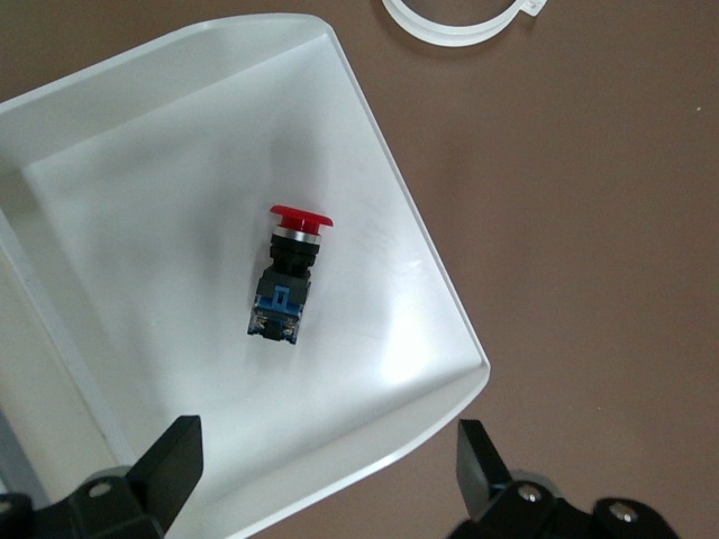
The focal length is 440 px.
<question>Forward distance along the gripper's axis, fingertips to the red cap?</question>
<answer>Projected onto the approach axis, the distance from the fingertips to the red cap comes to 11.7 cm.</answer>
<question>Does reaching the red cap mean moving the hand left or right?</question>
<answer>In this image, the red cap sits on the gripper's left.</answer>
